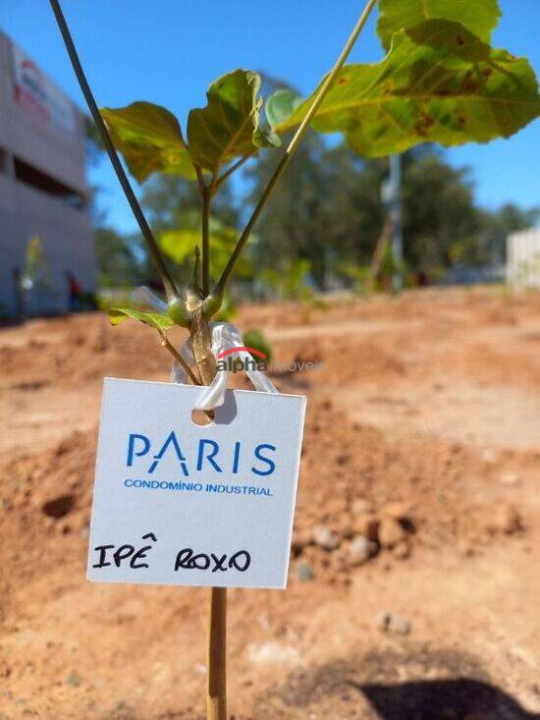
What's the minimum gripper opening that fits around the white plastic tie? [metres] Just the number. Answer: 0.036
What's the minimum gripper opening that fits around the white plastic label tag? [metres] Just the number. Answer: 0.081
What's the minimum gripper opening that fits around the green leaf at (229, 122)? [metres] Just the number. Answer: 0.037
